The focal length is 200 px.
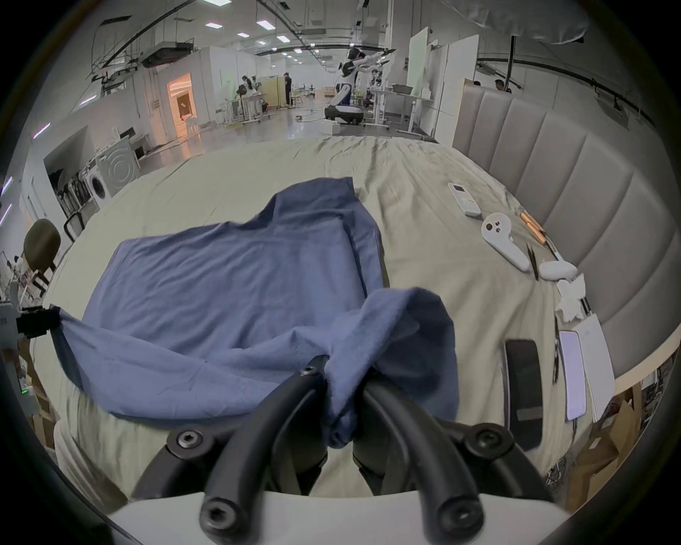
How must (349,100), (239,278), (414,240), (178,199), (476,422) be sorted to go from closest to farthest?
(476,422) → (239,278) → (414,240) → (178,199) → (349,100)

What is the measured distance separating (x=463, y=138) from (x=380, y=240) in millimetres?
807

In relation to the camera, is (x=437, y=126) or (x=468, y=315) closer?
(x=468, y=315)

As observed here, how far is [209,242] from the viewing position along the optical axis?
1.019ft

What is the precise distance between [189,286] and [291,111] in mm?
6373

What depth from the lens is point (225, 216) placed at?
1.193ft

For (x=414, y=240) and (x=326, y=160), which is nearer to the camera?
(x=414, y=240)

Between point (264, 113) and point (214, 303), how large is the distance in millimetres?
6755

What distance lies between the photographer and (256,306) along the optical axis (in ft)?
0.793

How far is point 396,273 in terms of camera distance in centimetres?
27.9

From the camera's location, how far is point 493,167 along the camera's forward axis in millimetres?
532

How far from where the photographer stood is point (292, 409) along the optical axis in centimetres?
6.1

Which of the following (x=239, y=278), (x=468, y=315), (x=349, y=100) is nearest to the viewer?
(x=468, y=315)

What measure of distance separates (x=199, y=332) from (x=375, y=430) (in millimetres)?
245

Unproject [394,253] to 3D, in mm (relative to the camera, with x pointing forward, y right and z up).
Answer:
(304, 83, 30)

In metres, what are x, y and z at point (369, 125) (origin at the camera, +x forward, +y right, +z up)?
(3.047, 0.529, 2.710)

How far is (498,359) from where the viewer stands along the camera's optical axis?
192 millimetres

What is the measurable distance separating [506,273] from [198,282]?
51.5 centimetres

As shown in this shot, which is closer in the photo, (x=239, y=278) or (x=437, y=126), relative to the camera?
(x=239, y=278)

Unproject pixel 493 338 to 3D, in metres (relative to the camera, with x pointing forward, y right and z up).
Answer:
(0.211, 0.204, -0.088)

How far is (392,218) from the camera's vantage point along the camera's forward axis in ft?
1.179

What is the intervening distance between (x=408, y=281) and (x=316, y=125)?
4.055 meters

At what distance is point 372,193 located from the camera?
41.7 cm
